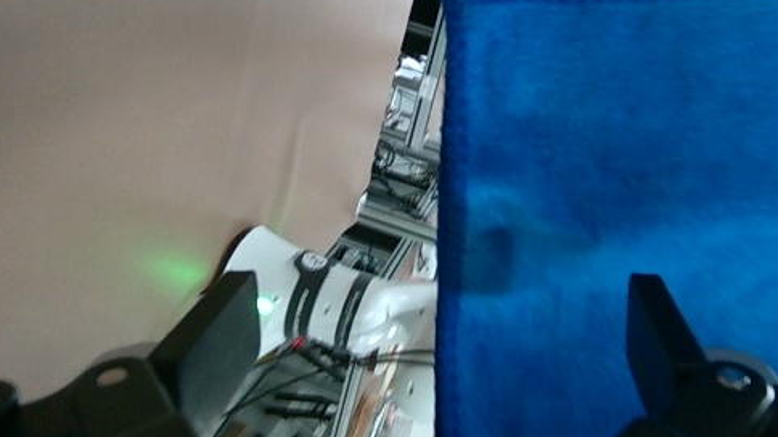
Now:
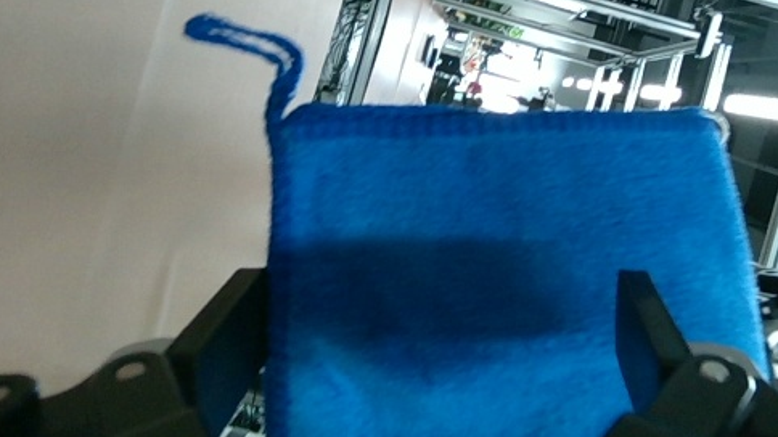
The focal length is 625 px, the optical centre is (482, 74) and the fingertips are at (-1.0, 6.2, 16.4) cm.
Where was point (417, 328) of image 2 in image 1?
[585, 190]
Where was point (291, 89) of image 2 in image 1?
out of view
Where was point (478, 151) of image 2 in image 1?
[648, 18]
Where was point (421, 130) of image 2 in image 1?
out of view
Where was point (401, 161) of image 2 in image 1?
[570, 27]
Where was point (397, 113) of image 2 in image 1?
out of view
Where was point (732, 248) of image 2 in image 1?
out of view
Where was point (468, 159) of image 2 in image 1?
[638, 26]
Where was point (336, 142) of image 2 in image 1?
[507, 6]
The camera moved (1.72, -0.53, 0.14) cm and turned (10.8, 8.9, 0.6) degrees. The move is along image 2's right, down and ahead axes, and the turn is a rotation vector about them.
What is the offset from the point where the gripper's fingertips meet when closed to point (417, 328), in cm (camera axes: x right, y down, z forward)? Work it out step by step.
Match in image 1: (585, 190)
Lens distortion: small
Corrected for the turn = (585, 190) rotated by (-10.8, -8.9, -0.6) degrees = (492, 315)
Shift in x = 492 − 417 = 75 px
Pixels from centre = 492 − 482 = 10 px
Depth = (focal length × move right − pixels from centre × move ahead) / shift = (625 × 1.72 − 10 × 0.14) / 75 = (1075 − 1.4) / 75 = 1073.6 / 75 = 14.3 cm
Right of the camera = (x − centre x) × depth / focal length = (417 − 482) × 14.3 / 625 = -1.5 cm
Down from the camera = (y − centre y) × depth / focal length = (328 − 74) × 14.3 / 625 = 5.8 cm
From the fingertips = (right, down, depth) − fingertips = (-1.5, 5.8, 14.3) − (-1.0, 6.2, 16.4) = (-0.5, -0.4, -2.1) cm
If I closed now, would that point be between the fingertips? yes
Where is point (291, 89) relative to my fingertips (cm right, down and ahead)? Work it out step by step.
Match in image 1: out of view, so can't triangulate
Depth ≈ 15.9 cm
Right of the camera = (x − centre x) × depth / focal length = (291 − 482) × 15.9 / 625 = -4.9 cm
Down from the camera = (y − centre y) × depth / focal length = (89 − 74) × 15.9 / 625 = 0.4 cm
From the fingertips = (right, down, depth) − fingertips = (-4.9, 0.4, 15.9) − (-1.0, 6.2, 16.4) = (-3.9, -5.8, -0.5) cm
If I closed now, would that point be between the fingertips? no
